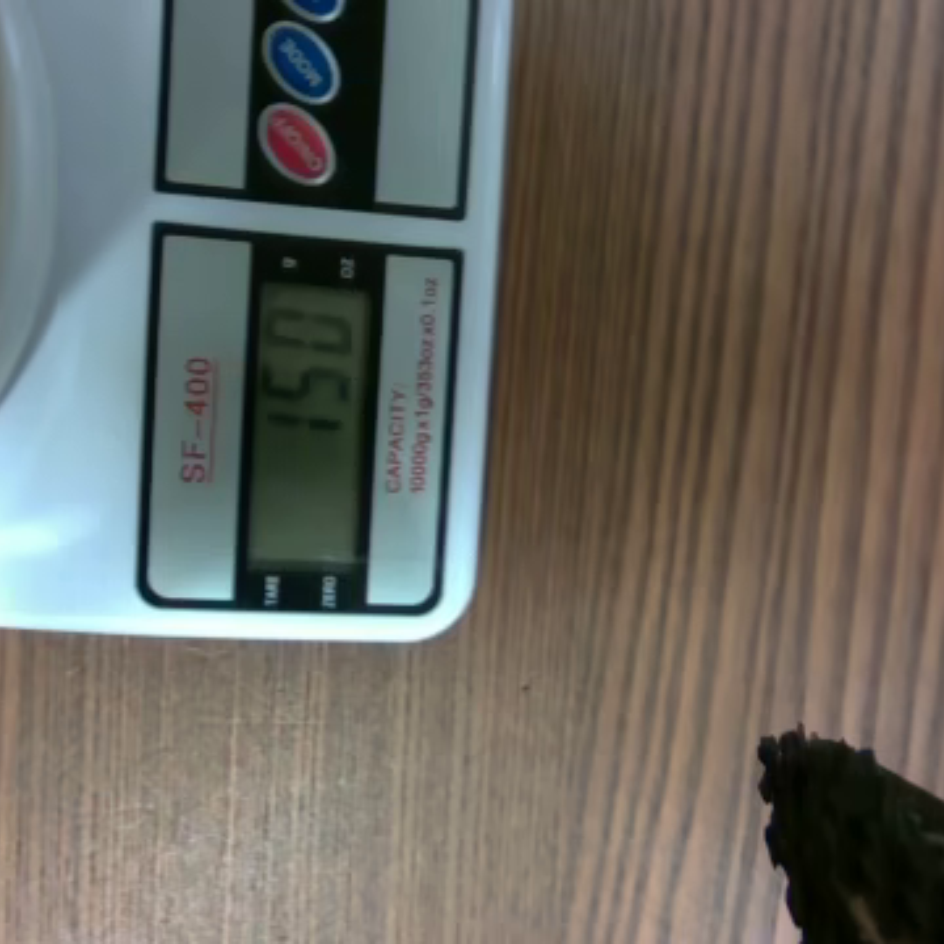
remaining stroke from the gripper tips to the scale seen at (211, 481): 7 cm
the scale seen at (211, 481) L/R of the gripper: Left
